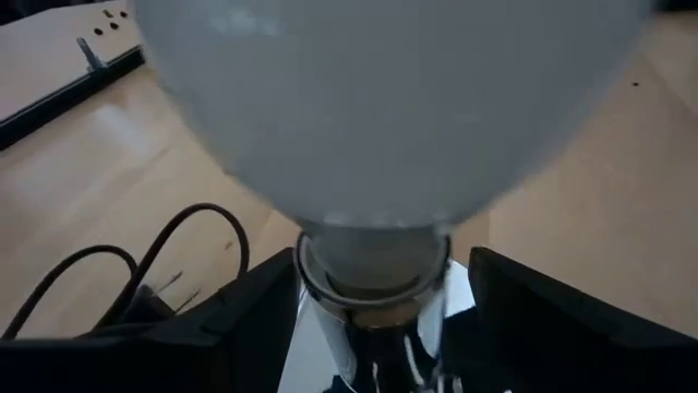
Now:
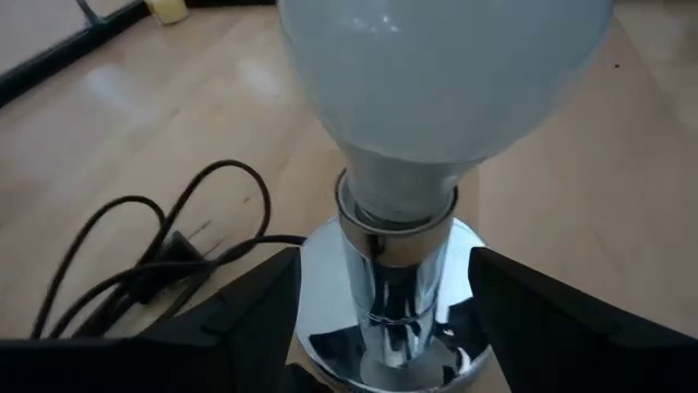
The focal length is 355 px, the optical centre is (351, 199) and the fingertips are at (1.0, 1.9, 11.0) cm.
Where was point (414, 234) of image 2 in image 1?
[400, 300]
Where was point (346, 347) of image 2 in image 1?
out of view
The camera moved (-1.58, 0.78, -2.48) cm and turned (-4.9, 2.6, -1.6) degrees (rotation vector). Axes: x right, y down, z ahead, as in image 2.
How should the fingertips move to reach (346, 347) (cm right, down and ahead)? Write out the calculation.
Match in image 1: out of view, so can't triangulate
Estimated depth ≈ 14.6 cm
Right of the camera = (x - centre x) × depth / focal length = (346 - 351) × 14.6 / 355 = -0.2 cm
Down from the camera = (y - centre y) × depth / focal length = (347 - 199) × 14.6 / 355 = 6.1 cm
From the fingertips = (right, down, depth) - fingertips = (-0.2, 6.1, 14.6) - (1.0, 1.9, 11.0) = (-1.2, 4.2, 3.6) cm
Between the fingers? no
